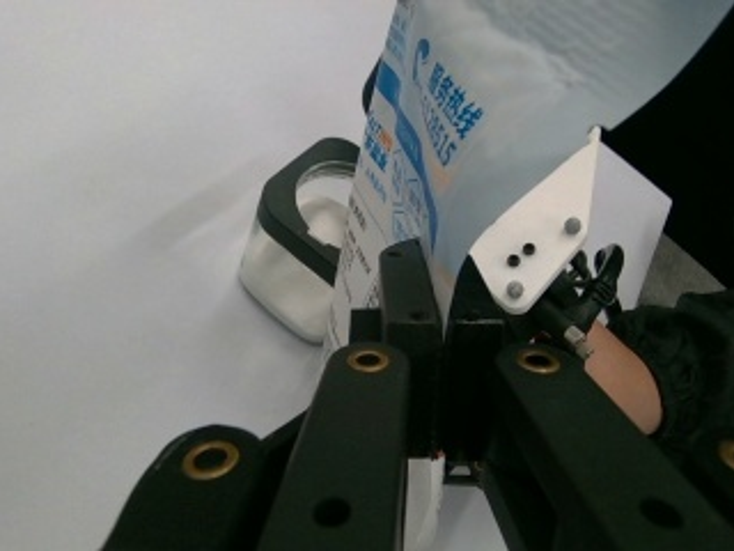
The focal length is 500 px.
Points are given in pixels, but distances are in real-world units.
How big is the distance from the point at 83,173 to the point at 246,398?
0.547 feet

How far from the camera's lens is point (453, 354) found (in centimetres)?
8.2

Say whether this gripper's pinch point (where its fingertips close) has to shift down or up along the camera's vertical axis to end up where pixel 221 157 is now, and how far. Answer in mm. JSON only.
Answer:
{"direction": "up", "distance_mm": 82}

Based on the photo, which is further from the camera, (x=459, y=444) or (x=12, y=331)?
(x=12, y=331)

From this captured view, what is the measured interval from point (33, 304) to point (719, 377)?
1.153ft

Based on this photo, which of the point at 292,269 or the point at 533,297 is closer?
the point at 533,297

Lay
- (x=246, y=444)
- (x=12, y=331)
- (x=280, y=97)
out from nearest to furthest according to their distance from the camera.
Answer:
(x=246, y=444)
(x=12, y=331)
(x=280, y=97)

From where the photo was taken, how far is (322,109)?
0.397 metres

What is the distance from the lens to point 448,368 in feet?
0.274

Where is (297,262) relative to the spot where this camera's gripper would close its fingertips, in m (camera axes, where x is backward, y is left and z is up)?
(-0.139, 0.046, 0.008)

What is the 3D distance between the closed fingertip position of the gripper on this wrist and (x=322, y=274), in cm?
12.8

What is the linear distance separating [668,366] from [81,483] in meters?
0.289

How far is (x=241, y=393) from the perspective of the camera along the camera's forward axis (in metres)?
0.265

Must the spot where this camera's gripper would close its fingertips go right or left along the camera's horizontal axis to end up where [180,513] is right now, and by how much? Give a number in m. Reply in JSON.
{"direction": "left", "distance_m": 0.030}

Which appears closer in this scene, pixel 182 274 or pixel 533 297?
pixel 533 297

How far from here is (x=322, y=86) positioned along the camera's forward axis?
1.347ft

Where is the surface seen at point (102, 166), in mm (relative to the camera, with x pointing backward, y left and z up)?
(-303, 161, 66)

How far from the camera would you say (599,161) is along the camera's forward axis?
1.669ft

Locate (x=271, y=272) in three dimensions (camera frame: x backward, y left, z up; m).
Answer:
(-0.266, 0.051, 0.002)

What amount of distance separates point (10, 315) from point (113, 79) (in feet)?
0.591

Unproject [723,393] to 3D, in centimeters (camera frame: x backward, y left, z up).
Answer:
(-25.0, -18.2, -6.0)

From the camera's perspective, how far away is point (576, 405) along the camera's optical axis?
0.065m

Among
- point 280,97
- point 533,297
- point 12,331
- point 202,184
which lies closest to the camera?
point 533,297

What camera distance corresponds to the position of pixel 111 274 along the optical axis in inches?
10.68

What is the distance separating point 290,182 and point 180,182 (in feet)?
0.364

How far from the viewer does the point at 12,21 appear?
333 millimetres

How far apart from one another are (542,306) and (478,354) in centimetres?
10.1
